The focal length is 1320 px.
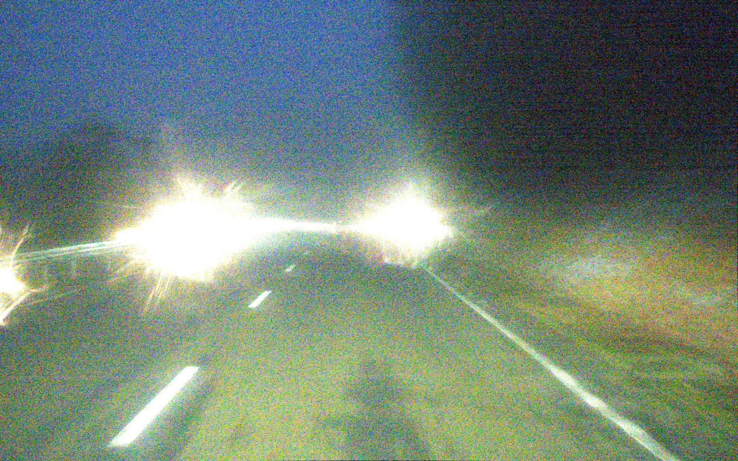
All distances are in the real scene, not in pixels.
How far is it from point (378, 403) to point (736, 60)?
46.3 feet

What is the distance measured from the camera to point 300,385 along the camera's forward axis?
37.7ft

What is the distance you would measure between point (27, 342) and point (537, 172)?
35.8 meters

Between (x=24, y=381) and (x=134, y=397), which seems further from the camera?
(x=24, y=381)

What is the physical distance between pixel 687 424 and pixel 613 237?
50.4 ft

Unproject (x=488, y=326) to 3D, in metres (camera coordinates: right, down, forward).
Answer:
(1.58, 1.29, 17.10)

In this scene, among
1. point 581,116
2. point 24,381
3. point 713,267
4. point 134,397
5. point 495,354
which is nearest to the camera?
point 134,397

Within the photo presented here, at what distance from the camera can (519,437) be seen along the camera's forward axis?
29.5 feet

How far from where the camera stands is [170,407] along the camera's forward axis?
33.2 ft

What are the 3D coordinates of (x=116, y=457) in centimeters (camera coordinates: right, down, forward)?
(-159, 146, 835)

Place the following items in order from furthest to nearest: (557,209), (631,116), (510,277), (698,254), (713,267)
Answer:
(557,209), (631,116), (510,277), (698,254), (713,267)

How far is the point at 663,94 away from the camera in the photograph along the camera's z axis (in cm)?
3284

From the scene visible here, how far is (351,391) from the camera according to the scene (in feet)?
36.2

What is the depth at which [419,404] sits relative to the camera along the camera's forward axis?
10.5 meters

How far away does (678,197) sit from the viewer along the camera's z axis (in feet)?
78.3

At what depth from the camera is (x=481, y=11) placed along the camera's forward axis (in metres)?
39.5

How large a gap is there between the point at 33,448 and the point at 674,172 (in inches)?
791

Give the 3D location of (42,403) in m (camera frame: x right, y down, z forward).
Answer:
(-2.57, 1.40, 10.46)

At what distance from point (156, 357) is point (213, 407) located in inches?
131

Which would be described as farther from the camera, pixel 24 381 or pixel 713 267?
pixel 713 267

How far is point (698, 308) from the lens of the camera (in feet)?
49.9

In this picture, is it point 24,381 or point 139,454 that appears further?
point 24,381

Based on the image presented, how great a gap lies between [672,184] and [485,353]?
12089 mm
